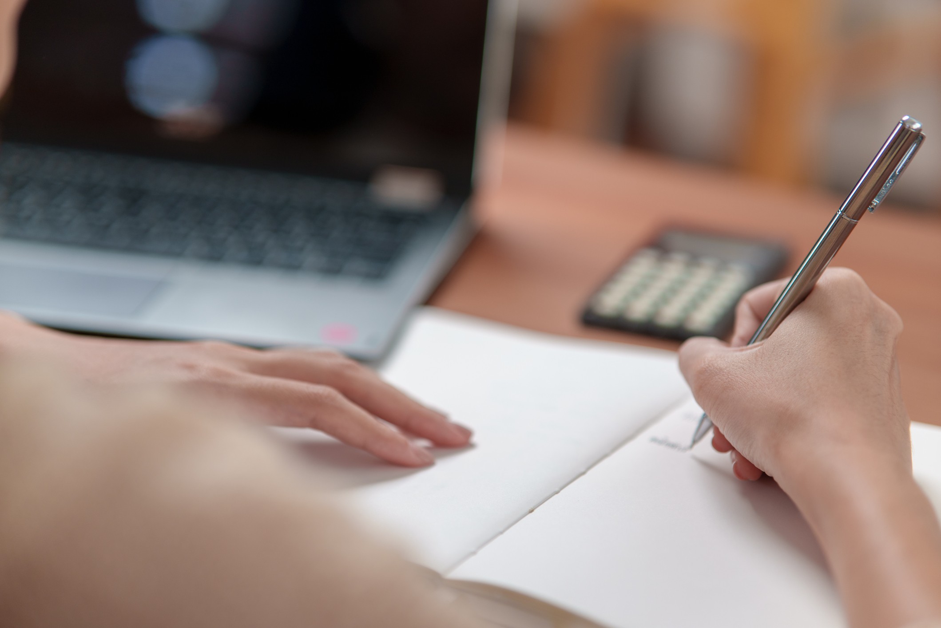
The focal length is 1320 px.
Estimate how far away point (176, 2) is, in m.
0.642
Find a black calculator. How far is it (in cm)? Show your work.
Location: (685, 284)
Opposite edges: (581, 316), (787, 254)
Span in pixels = √((787 − 581)² + (316 − 254)²) = 215 px
True span ≈ 9.5 cm
Distance from the camera = focal length × true span ÷ span in pixels = 1320 × 9.5 ÷ 215 = 58.3 cm
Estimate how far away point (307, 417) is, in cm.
44.4
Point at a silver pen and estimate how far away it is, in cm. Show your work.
Location: (840, 231)
Opposite edges: (691, 446), (916, 121)
Span in pixels = √((916 − 691)² + (446 − 121)²) = 395 px
True span ≈ 12.5 cm
Distance from the camera = focal length × true span ÷ span in pixels = 1320 × 12.5 ÷ 395 = 41.8 cm
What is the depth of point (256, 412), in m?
0.447
